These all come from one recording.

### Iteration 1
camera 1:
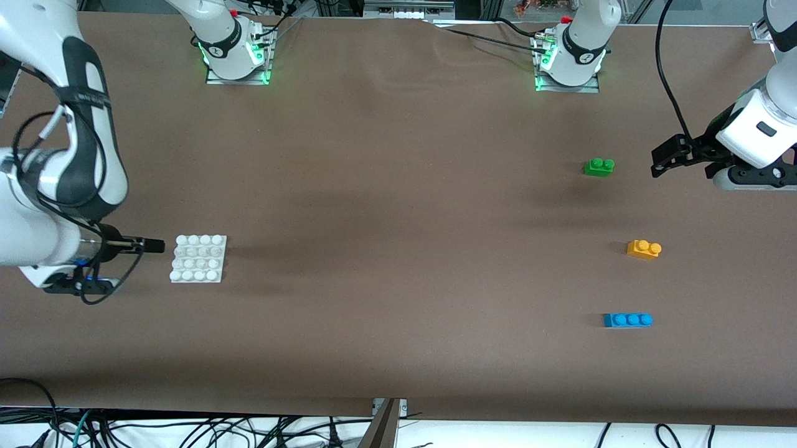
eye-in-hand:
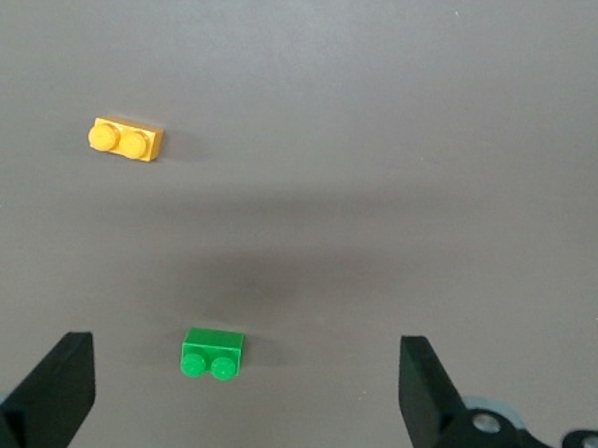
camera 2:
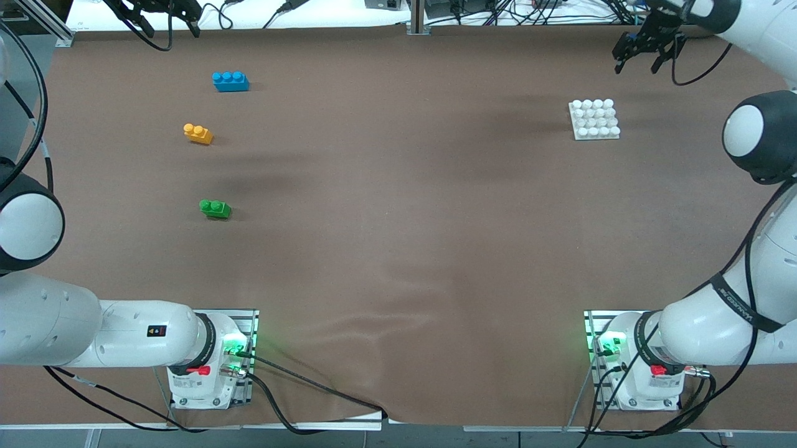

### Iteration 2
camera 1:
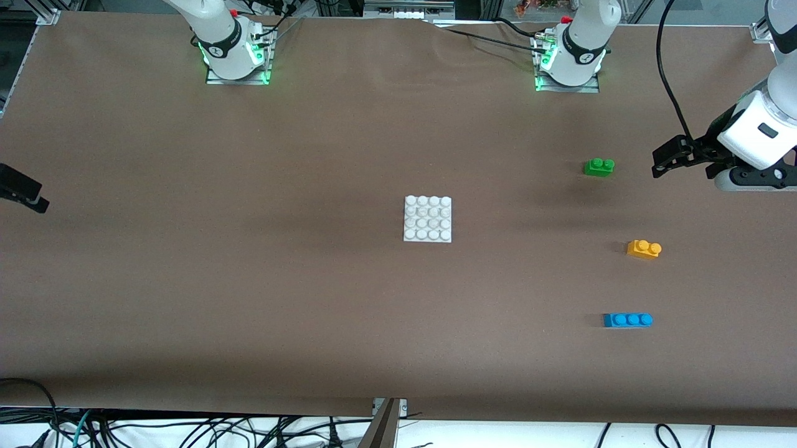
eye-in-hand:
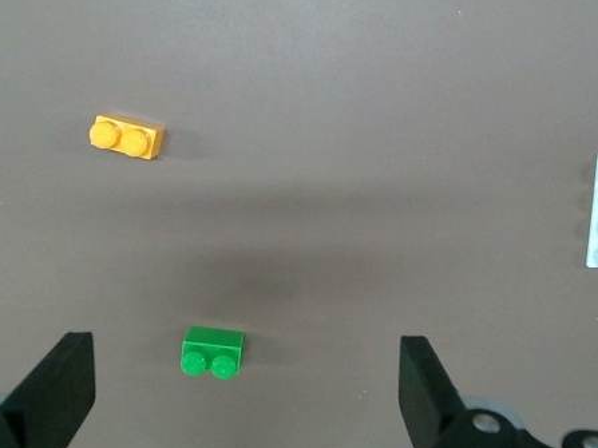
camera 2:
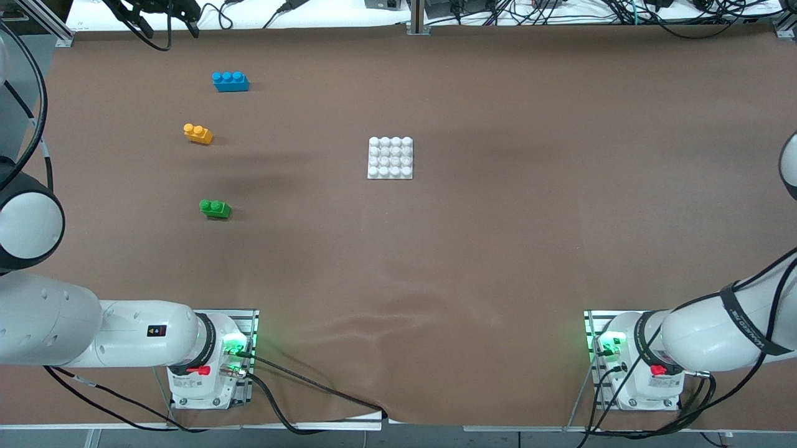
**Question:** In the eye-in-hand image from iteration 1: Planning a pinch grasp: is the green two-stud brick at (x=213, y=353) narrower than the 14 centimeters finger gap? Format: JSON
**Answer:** {"result": true}

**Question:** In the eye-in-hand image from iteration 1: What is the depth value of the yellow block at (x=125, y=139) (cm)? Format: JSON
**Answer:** {"result_cm": 51}

